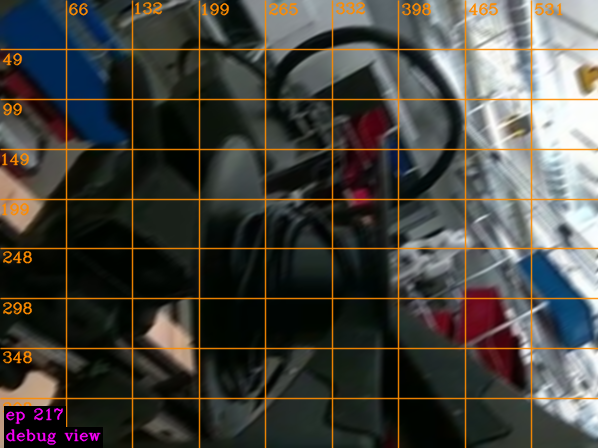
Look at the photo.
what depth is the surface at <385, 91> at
512 cm
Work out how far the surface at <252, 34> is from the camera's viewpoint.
490 cm
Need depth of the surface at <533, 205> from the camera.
486 cm
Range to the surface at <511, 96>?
485 cm
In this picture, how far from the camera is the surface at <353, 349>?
8 cm
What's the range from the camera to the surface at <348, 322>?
9 cm
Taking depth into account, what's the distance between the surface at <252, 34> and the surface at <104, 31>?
298 cm
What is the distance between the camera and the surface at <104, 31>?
210 cm
